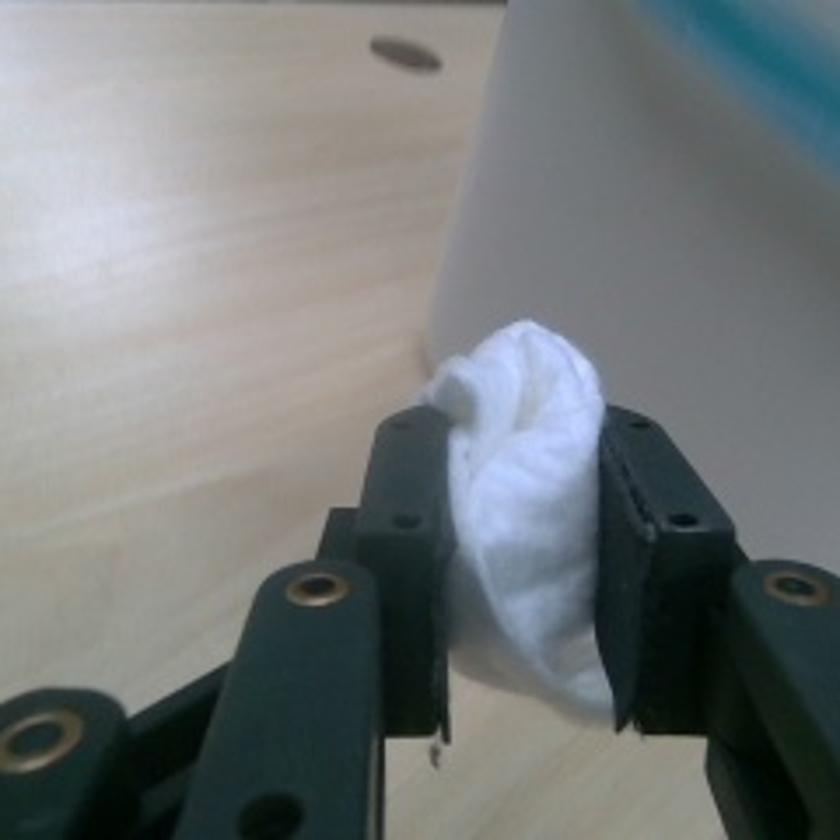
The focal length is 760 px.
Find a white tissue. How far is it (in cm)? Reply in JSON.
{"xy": [516, 393], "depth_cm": 10.5}
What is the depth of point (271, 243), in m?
0.313
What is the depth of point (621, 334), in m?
0.202
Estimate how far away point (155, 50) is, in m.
0.404
